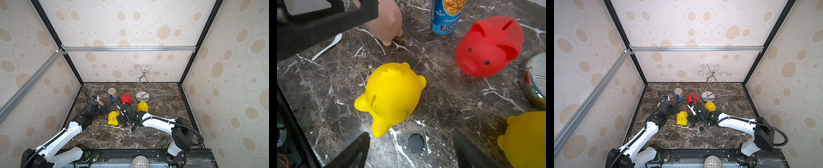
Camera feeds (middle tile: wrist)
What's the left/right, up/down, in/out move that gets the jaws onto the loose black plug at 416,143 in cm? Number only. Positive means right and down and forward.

(1.0, 11.2, 6.6)

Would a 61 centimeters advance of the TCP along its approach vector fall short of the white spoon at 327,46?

Nope

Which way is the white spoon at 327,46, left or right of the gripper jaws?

left

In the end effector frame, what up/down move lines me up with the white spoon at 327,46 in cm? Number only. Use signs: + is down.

-5.1

